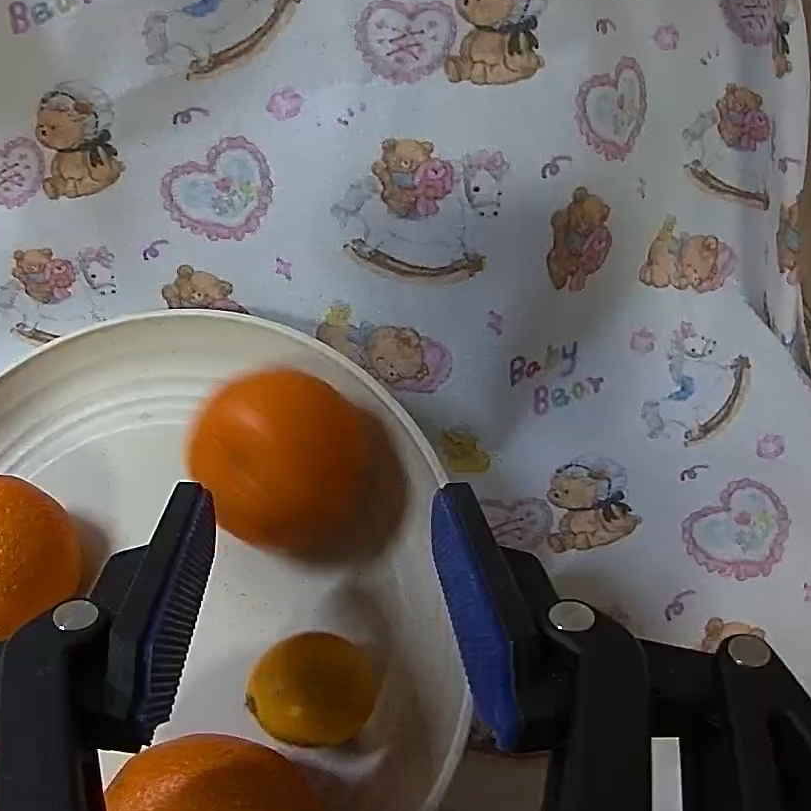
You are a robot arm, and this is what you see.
Which of the image's two halves, left or right, should you print if you want the blurred tangerine at (280, 454) out of the print? Answer: Right.
If only the right half of the picture were kept, would the blurred tangerine at (280, 454) be cropped out? Answer: Yes.
If every pixel's x were replaced by width minus x, which side would the plate at (85, 365) land on, left or right? Answer: Right.
